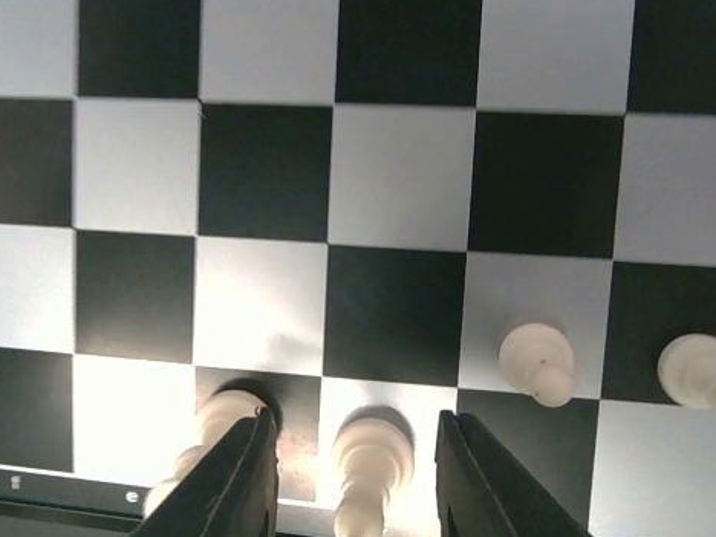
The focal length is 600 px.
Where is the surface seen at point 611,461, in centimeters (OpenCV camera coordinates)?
(5.7, 4.3, 13.8)

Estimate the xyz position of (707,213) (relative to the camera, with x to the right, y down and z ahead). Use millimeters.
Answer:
(75, -12, 129)

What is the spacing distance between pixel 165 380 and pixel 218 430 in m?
0.02

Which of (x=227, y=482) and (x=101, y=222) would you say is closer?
(x=227, y=482)

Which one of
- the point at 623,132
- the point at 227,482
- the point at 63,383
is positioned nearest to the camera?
the point at 227,482

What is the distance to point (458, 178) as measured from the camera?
0.13 m

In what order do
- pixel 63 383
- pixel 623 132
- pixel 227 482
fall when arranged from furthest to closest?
1. pixel 63 383
2. pixel 623 132
3. pixel 227 482

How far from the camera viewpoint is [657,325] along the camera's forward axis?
133 millimetres

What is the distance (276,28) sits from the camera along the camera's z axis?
0.434 ft

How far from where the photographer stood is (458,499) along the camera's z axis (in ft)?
0.28

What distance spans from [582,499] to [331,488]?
5.8 centimetres

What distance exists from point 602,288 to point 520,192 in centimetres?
2.8

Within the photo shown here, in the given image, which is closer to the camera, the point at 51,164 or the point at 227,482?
the point at 227,482

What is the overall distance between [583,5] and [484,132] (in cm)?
3.4

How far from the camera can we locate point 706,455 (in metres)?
0.14

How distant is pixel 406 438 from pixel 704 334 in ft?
0.23

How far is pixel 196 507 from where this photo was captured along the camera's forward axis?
6.4 cm

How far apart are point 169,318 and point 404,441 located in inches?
2.47

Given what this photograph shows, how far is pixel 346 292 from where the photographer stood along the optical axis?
13.9cm

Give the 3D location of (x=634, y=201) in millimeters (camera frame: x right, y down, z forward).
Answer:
(60, -15, 130)

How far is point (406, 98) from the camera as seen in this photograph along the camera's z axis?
0.13m

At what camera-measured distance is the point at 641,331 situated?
0.439ft
